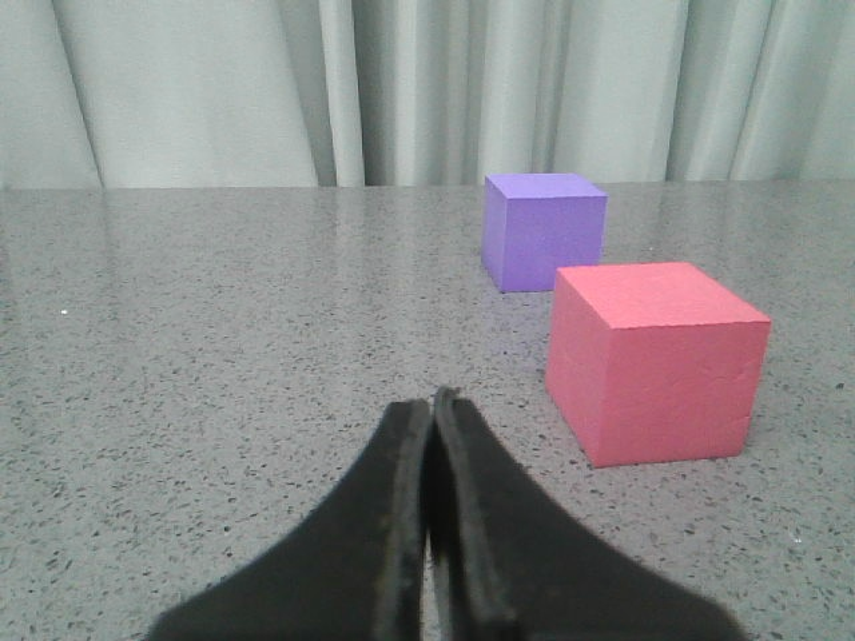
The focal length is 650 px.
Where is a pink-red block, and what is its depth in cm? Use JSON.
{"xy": [655, 361], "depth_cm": 23.2}
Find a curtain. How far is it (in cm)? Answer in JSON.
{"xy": [401, 80], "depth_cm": 61.7}
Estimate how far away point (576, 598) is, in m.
0.061
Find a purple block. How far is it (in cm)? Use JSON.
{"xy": [541, 231], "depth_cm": 38.6}
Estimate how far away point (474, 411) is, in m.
0.112
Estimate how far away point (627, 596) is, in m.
0.062
